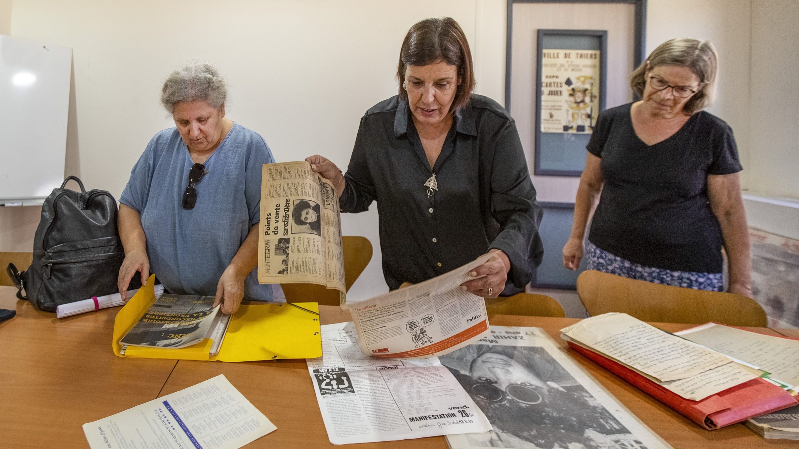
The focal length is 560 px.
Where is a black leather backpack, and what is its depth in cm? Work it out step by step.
Position in the image: (73, 249)
Endpoints: (44, 310), (100, 190)
Span in pixels = √((100 − 44)² + (310 − 190)²) = 132 px
Actual span ≈ 34.9 cm
Distance from the camera = focal length × actual span ÷ span in pixels = 560 × 34.9 ÷ 132 = 148.1 cm
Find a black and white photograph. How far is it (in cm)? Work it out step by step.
Position in the image: (533, 401)
Endpoints: (438, 358), (643, 447)
Span in pixels = √((643 − 438)² + (447 − 358)²) = 223 px
Actual span ≈ 43.6 cm
Distance from the camera = focal length × actual span ÷ span in pixels = 560 × 43.6 ÷ 223 = 109.5 cm
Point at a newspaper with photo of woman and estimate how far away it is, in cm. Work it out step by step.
Position in the image: (300, 229)
Endpoints: (287, 163), (311, 283)
Span in pixels = √((311 − 287)² + (283 − 163)²) = 122 px
Actual span ≈ 27.4 cm
Distance from the camera = focal length × actual span ÷ span in pixels = 560 × 27.4 ÷ 122 = 125.8 cm
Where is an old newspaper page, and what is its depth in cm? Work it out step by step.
Position in the image: (386, 394)
Endpoints: (309, 371), (490, 426)
Span in pixels = √((490 − 309)² + (426 − 371)²) = 189 px
Actual span ≈ 37.0 cm
Distance from the camera = focal length × actual span ÷ span in pixels = 560 × 37.0 ÷ 189 = 109.6 cm
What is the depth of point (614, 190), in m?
2.001
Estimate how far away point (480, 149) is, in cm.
151.6
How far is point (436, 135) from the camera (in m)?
1.565
